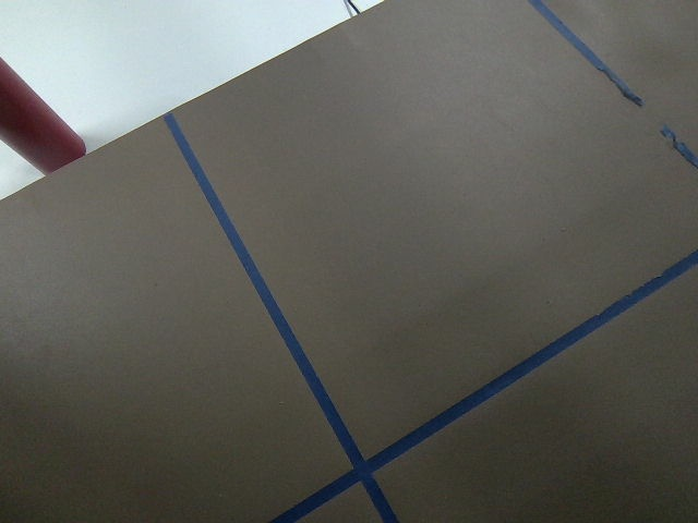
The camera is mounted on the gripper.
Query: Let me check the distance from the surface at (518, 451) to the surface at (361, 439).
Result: 4.8 inches
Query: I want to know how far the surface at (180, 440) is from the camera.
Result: 16.4 inches
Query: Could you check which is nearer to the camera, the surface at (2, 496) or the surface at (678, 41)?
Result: The surface at (2, 496)
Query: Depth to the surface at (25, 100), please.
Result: 22.2 inches
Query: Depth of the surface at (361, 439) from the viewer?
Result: 16.0 inches
